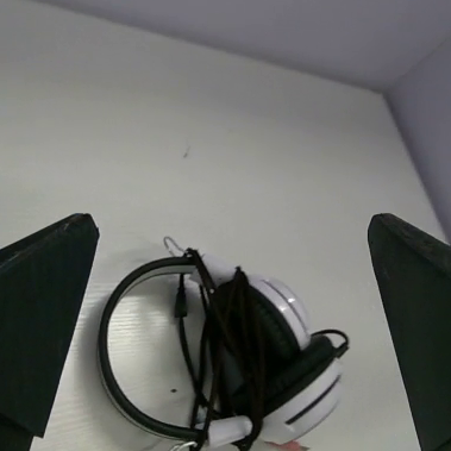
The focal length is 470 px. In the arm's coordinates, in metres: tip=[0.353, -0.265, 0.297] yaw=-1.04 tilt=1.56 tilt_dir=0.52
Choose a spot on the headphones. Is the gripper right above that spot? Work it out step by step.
Headphones: at (301, 388)
Spot straight below the gripper: (36, 400)
Error right in the image: about 0.177 m
Error up in the image: about 0.011 m
Image right, in the arm's axes = (cos(yaw), sin(yaw)) = (cos(-1.04), sin(-1.04)) = (0.506, -0.862)
Image up, in the arm's axes = (-sin(yaw), cos(yaw)) = (0.862, 0.506)
Move = error right * image right + error up * image up = 0.177 * (0.506, -0.862) + 0.011 * (0.862, 0.506) = (0.099, -0.147) m
New position = tip + move = (0.353, -0.265) + (0.099, -0.147) = (0.452, -0.412) m
Length of the move = sqrt(0.099^2 + (-0.147)^2) = 0.177 m
Lined up (within 0.02 m)? 0.177 >= 0.02, so no
